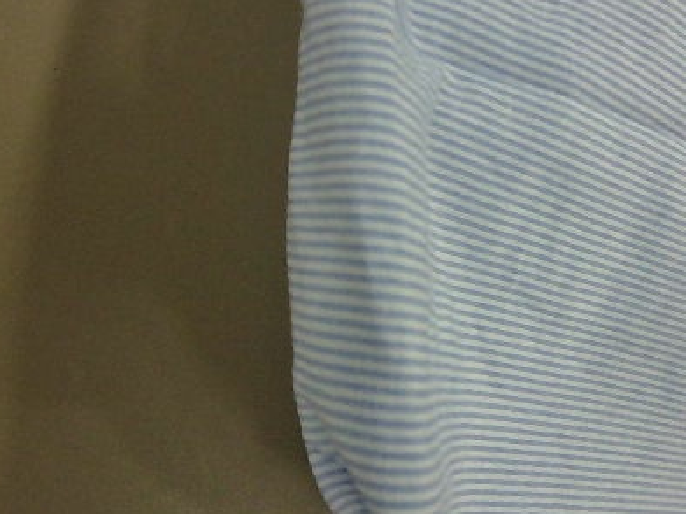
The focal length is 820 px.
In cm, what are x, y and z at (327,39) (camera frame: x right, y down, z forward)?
(-0.3, -4.2, 15.4)

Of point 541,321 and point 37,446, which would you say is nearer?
point 37,446

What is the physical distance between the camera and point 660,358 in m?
0.242

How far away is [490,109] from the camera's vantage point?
19.9cm

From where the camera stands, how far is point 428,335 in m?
0.153

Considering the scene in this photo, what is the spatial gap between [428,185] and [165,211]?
0.063m

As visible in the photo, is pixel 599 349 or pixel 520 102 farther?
pixel 599 349

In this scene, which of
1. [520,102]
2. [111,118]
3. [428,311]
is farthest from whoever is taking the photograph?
[520,102]

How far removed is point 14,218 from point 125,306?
0.031 m

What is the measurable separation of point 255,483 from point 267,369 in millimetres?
28

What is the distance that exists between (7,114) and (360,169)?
0.080 m

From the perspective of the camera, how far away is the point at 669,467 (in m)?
0.249

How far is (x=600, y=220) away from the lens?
220 millimetres

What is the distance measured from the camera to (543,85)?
8.04 inches

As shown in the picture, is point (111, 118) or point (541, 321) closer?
point (111, 118)

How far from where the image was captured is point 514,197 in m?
0.206

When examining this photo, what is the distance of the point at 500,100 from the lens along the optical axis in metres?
0.200

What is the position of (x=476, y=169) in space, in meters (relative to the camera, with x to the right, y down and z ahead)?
(0.033, -0.022, 0.201)

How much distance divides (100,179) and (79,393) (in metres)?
0.048

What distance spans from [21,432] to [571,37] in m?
0.161

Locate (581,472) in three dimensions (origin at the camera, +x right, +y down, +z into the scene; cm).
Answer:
(6.7, 6.0, 23.3)

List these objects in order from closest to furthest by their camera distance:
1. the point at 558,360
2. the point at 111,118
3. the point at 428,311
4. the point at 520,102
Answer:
the point at 428,311 → the point at 111,118 → the point at 520,102 → the point at 558,360

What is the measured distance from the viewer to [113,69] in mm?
181
